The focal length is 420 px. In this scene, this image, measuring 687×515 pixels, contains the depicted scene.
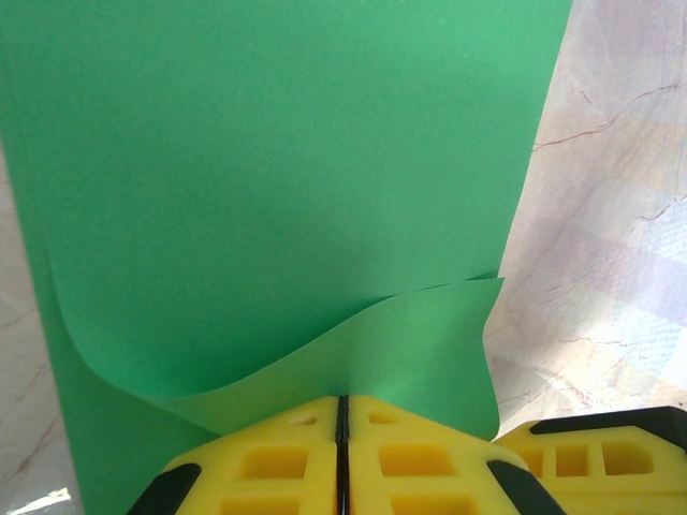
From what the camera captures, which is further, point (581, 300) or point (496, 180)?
point (581, 300)

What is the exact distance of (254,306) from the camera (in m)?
0.071

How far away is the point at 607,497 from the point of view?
9.1 centimetres

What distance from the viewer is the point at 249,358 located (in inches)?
2.92

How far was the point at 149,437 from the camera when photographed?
0.068 metres

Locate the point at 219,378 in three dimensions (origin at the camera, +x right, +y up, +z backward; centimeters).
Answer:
(-2.0, -2.0, -7.2)

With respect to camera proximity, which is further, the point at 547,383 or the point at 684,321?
the point at 684,321

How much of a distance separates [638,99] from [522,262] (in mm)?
59

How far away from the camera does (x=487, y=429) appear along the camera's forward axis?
140 millimetres

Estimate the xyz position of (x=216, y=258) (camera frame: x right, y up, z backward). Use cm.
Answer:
(-1.8, 0.0, -6.3)

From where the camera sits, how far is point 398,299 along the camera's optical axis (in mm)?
91

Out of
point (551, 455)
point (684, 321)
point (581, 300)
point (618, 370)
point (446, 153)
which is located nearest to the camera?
point (446, 153)

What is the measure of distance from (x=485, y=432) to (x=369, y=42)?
0.415 ft

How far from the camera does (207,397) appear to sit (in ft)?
0.235

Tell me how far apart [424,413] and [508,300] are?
0.039 meters

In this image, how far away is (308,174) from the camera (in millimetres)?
67

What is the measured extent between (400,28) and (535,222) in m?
0.068
